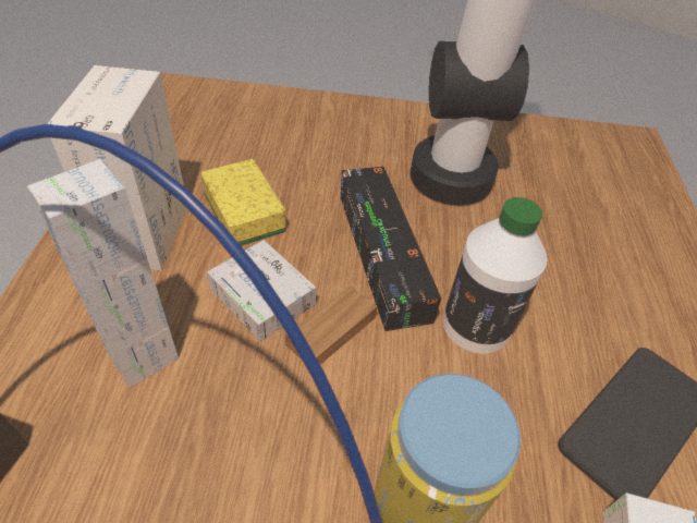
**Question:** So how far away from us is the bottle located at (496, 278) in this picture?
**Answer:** 43.1 centimetres.

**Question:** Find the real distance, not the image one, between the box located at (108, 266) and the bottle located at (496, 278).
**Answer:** 28.6 centimetres.

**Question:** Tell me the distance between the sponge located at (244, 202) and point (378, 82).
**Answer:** 160.7 centimetres.

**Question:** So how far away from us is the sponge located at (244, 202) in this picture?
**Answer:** 57.4 centimetres.

